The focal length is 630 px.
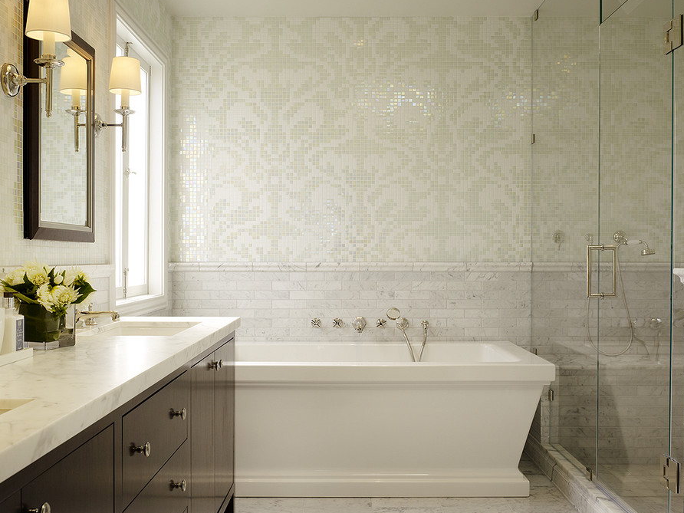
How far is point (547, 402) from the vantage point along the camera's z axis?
360 cm

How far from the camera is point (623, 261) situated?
8.76 feet

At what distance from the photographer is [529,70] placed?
157 inches

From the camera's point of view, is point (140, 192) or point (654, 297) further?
point (140, 192)

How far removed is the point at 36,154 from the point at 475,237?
2.67 m

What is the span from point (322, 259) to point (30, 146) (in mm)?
2129

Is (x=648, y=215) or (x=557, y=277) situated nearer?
(x=648, y=215)

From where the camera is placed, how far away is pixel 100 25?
2.78 meters

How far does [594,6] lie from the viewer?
299cm

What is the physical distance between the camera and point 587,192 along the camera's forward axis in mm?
3058

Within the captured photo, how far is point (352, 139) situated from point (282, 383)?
5.49 ft

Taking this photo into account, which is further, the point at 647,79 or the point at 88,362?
the point at 647,79

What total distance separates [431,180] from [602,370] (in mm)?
1622

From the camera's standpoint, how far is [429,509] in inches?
118

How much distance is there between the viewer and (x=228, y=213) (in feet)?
13.1

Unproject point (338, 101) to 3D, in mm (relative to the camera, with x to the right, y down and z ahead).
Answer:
(-22, -983, 3987)

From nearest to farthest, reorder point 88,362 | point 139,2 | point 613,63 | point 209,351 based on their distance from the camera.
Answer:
point 88,362, point 209,351, point 613,63, point 139,2

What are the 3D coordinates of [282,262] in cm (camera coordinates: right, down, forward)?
(-38, 4, 399)

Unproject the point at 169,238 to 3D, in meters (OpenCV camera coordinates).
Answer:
(-1.09, -0.12, 3.95)

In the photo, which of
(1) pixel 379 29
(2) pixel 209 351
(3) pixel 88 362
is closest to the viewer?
(3) pixel 88 362

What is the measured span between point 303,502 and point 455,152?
7.45 ft

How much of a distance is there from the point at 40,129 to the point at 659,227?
89.2 inches

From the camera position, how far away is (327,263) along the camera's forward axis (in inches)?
157
